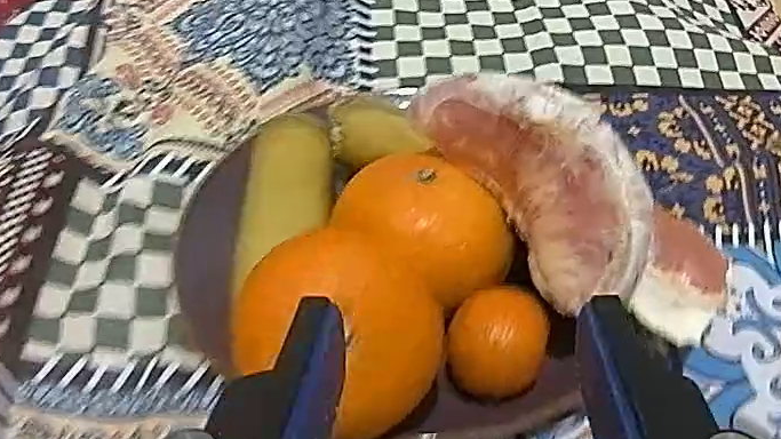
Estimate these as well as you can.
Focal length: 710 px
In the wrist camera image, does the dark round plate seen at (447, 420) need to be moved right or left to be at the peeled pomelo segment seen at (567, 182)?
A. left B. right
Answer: B
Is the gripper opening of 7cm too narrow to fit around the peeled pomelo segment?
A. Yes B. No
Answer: B
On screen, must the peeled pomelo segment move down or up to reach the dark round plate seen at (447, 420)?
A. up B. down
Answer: B
